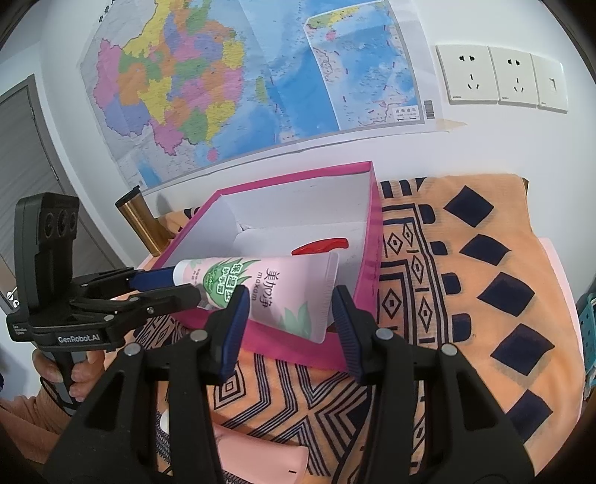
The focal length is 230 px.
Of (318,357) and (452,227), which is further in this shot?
(452,227)

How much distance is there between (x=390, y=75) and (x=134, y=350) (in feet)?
1.197

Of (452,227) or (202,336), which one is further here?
(452,227)

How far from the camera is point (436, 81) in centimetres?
20.8

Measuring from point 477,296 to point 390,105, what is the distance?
0.273 metres

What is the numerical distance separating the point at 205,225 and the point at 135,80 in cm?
43.5

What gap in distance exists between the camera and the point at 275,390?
20.3 cm

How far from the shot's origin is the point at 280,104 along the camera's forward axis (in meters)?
0.326

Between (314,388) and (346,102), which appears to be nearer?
(314,388)

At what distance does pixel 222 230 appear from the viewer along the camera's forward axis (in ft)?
1.405

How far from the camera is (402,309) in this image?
226 millimetres

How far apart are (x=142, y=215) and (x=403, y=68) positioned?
64.1 cm

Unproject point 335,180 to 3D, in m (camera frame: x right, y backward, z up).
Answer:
(0.067, -0.322, 0.077)

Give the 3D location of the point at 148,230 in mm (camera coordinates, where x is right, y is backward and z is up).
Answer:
(-380, -537, 10)

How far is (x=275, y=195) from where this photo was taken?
38.0 cm

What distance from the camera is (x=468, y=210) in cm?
25.9

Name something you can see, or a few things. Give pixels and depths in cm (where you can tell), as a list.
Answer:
- orange patterned cloth (465, 297): 19.6 cm
- pink cardboard box (369, 261)
- white cap (178, 273): 18.2 cm
- brass-coloured flask (142, 223): 52.1 cm

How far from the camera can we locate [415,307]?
0.220 metres
